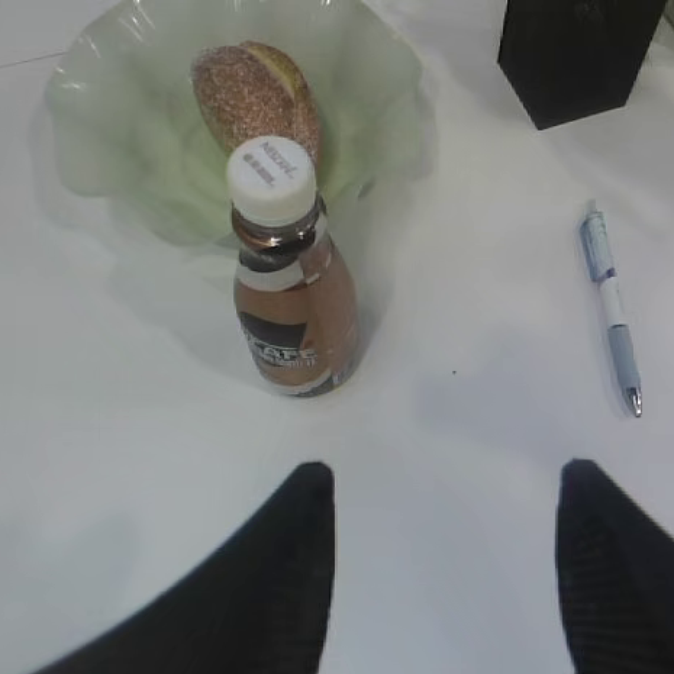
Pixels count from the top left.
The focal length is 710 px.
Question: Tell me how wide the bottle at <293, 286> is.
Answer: 4.8 cm

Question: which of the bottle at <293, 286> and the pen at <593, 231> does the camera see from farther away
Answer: the pen

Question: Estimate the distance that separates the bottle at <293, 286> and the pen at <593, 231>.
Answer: 22.2 cm

